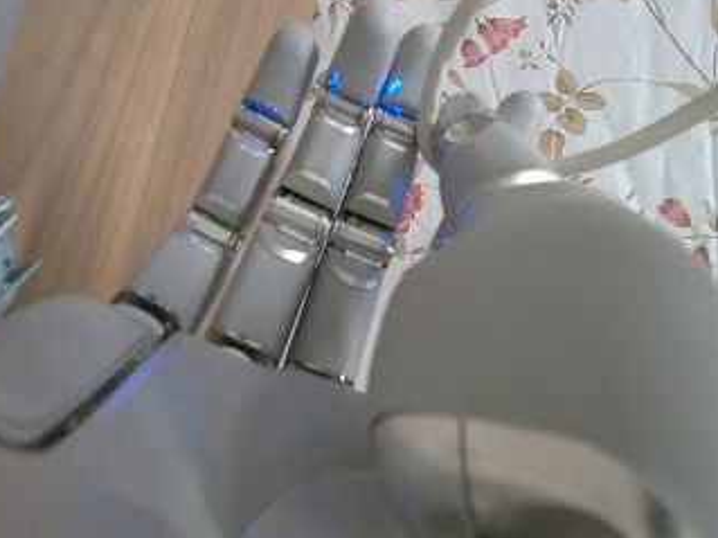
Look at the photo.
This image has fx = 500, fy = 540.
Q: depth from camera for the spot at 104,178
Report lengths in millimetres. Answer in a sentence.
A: From where the picture was taken, the spot at 104,178 is about 199 mm away.
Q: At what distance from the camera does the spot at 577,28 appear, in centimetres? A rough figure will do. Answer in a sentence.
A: The z-distance from the camera to the spot at 577,28 is 40 cm.
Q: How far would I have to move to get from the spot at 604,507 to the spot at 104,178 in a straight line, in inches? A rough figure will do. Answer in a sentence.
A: Between the spot at 604,507 and the spot at 104,178, the distance is 8 in.
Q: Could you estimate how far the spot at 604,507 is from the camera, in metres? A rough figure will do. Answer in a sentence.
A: The spot at 604,507 lies at roughly 0.05 m from the camera.
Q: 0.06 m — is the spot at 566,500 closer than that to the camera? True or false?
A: True
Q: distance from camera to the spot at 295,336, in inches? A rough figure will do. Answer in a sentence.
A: The camera sees the spot at 295,336 at a depth of 4 in.
